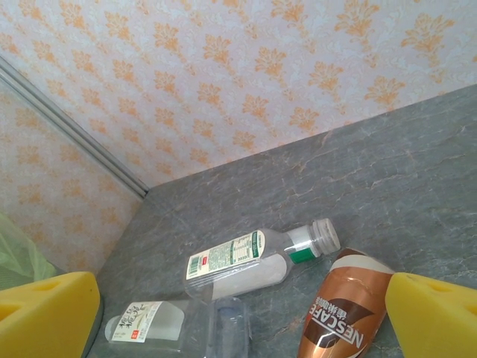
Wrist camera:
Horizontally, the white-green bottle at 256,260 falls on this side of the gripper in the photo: right
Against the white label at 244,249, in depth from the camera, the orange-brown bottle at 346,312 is closer.
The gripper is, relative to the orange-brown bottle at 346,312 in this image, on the left.
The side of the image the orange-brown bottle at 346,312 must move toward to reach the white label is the left.
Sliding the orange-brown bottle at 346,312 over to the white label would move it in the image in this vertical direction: up.
